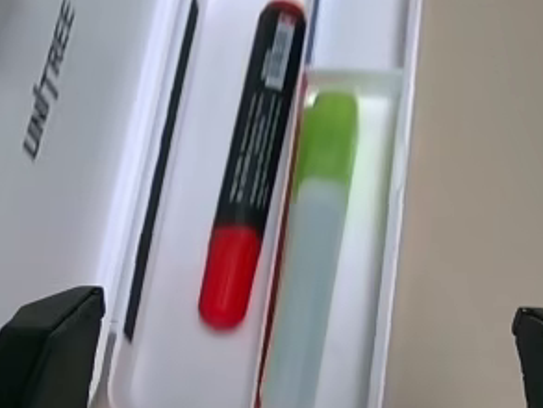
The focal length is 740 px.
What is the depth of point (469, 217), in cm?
24.7
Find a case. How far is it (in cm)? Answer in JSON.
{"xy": [63, 158], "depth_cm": 23.0}
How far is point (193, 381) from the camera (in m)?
0.243
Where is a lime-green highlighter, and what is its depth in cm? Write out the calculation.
Pixel: (323, 171)
Endpoints: (284, 255), (335, 263)
Size in pixels = sqrt((335 - 284)^2 + (263 - 255)^2) = 52 px
Actual size: about 1.7 cm
Distance = focal length * actual size / size in pixels = 740 * 1.7 / 52 = 24.2 cm
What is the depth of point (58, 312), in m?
0.107
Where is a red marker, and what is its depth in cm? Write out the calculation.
Pixel: (273, 69)
Endpoints: (229, 159), (277, 170)
Size in pixels = sqrt((277 - 229)^2 + (170 - 159)^2) = 49 px
Actual size: about 1.7 cm
Distance = focal length * actual size / size in pixels = 740 * 1.7 / 49 = 25.7 cm
